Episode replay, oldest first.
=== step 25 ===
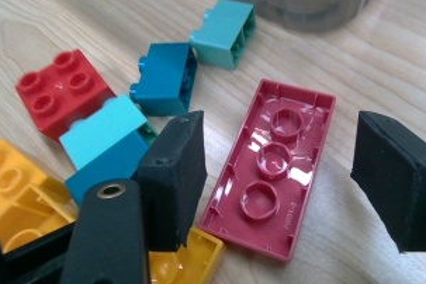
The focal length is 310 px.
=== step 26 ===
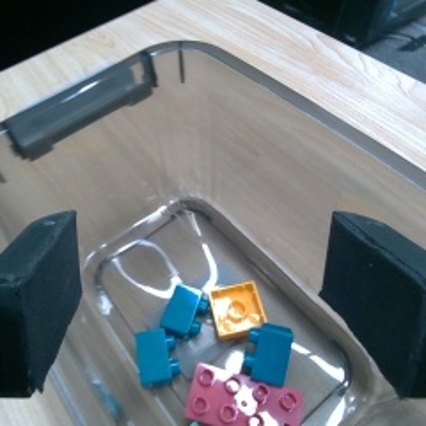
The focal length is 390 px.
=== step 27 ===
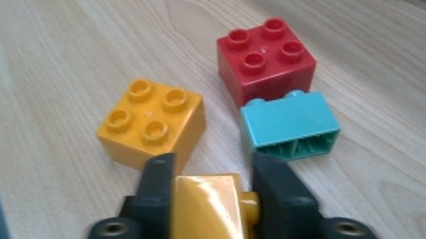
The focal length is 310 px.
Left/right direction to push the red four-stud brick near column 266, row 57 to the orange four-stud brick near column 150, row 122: left.
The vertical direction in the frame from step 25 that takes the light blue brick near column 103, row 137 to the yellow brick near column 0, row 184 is down.
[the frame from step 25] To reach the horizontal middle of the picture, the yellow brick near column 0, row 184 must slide right.
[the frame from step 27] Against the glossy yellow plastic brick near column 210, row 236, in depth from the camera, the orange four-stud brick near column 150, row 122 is farther.
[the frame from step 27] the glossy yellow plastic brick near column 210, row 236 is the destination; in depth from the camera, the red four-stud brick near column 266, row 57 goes closer
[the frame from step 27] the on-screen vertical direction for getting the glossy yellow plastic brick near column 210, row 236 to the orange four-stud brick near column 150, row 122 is up
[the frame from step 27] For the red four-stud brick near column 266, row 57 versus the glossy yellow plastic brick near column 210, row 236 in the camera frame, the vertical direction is up.
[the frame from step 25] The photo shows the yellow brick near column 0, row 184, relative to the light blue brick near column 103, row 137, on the left.
